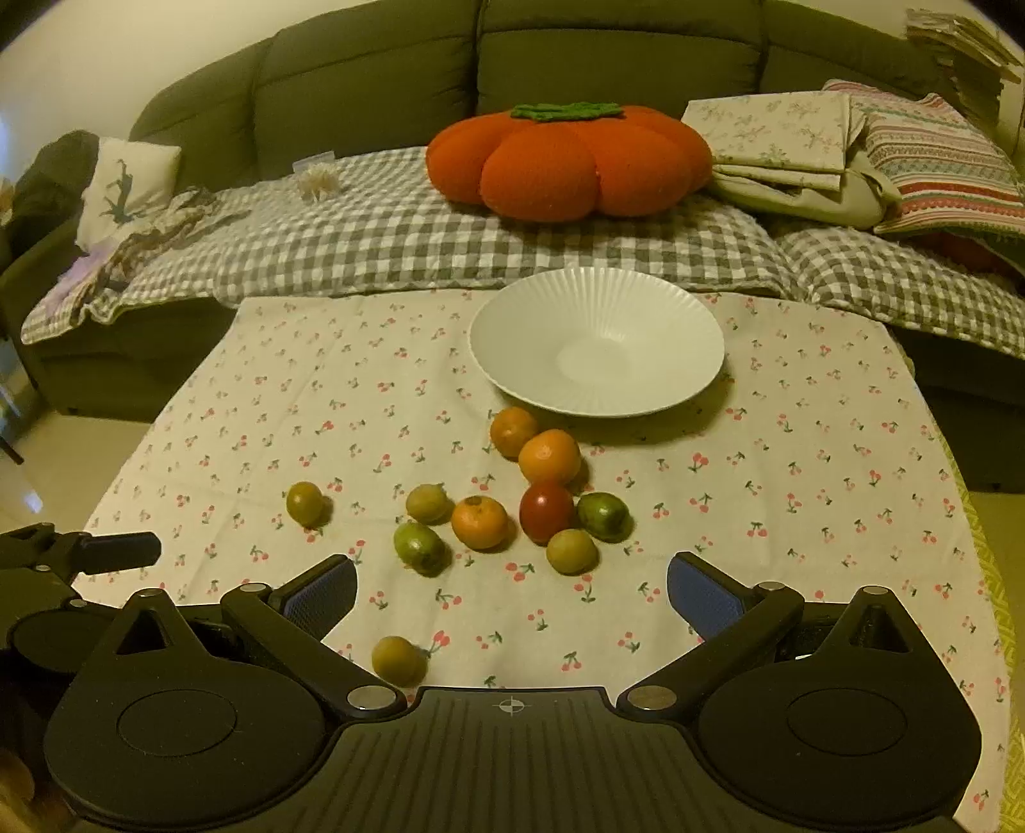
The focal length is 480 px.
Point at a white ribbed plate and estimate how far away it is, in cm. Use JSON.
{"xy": [578, 339], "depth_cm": 43.2}
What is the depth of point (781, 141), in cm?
50.5
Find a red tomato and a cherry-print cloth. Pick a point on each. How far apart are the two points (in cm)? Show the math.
Red tomato: pixel (546, 510), depth ≈ 28.7 cm
Cherry-print cloth: pixel (806, 473), depth ≈ 31.2 cm
Difference in the image plane ≈ 20.2 cm
Depth difference = 31.2 - 28.7 = 2.5 cm
Straight-line distance = sqrt(difference in the image plane^2 + depth difference^2) = sqrt(20.2^2 + 2.5^2) = 20.4 cm
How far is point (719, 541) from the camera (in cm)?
28.5
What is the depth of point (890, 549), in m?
0.256
